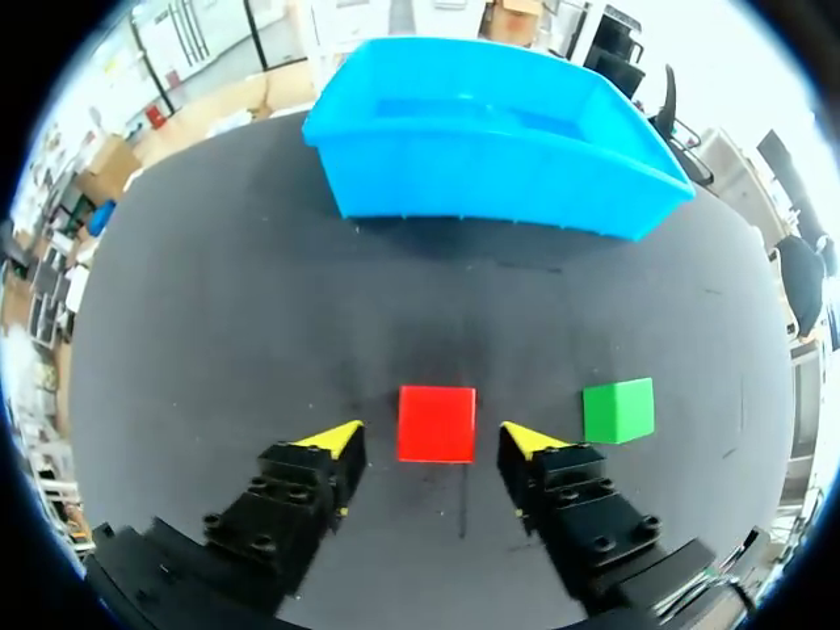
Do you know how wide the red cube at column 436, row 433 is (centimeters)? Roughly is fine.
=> 3 cm
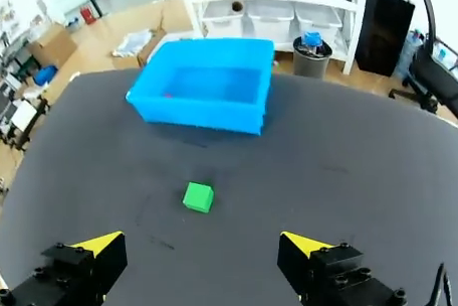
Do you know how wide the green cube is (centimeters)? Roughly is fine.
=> 4 cm
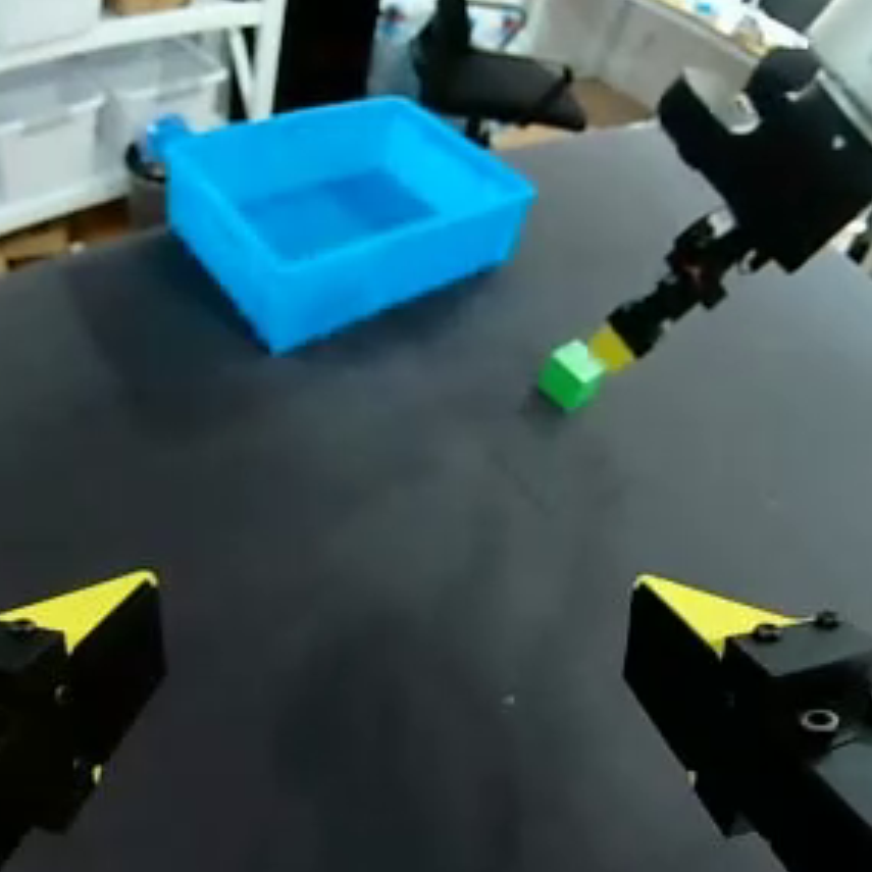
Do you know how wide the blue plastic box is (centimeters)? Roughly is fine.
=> 25 cm
